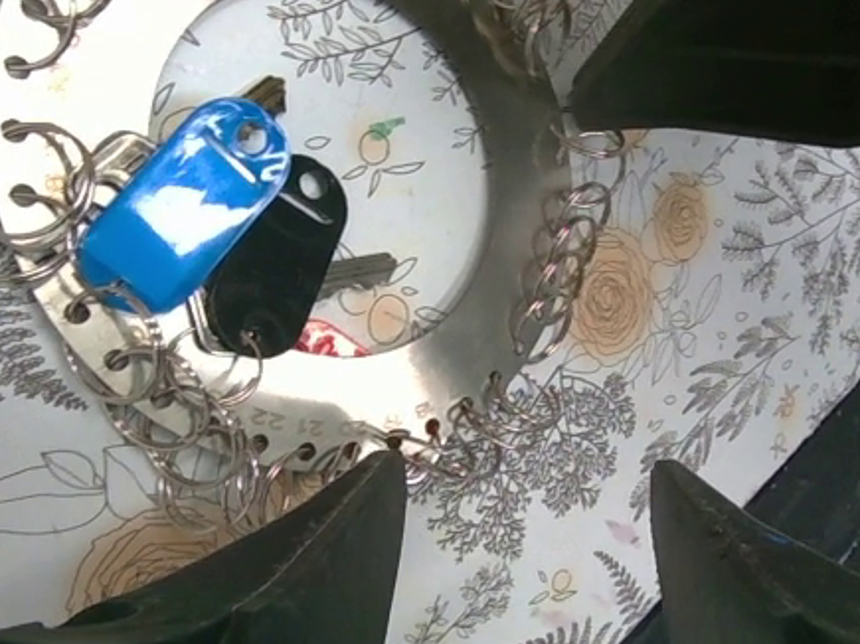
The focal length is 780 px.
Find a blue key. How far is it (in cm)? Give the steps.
Location: (202, 188)
Opposite edges: (120, 283), (269, 115)
Size in the image = √((269 − 120)² + (283 − 115)²) = 225 px
Real size ≈ 4.5 cm
Depth = focal length × real size / size in the image = 780 × 4.5 / 225 = 15.6 cm
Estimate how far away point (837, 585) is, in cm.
8.5
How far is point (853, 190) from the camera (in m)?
0.327
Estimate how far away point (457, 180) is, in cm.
20.4
